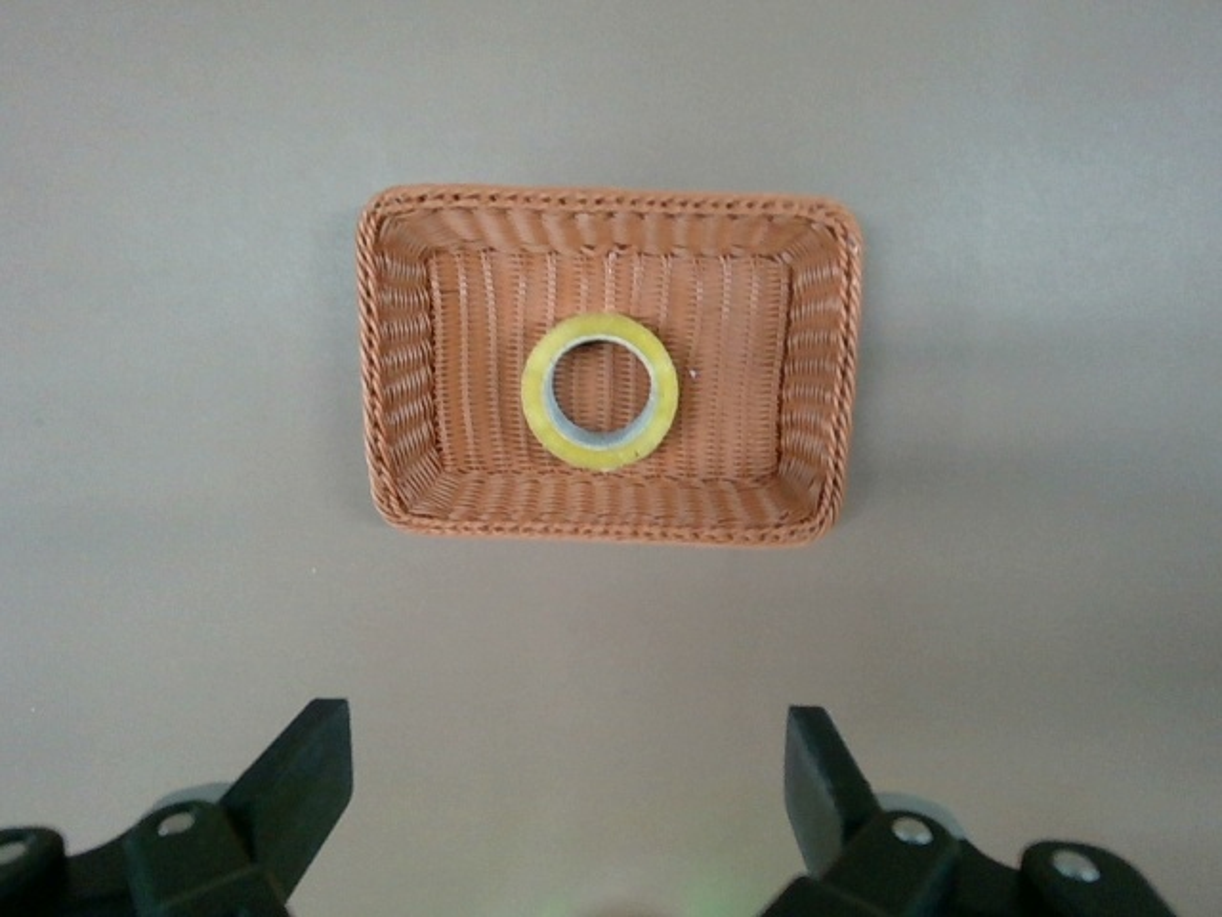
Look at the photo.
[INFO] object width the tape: 11.5 centimetres.
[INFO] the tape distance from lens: 54.1 centimetres.
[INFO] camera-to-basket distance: 49.7 centimetres.
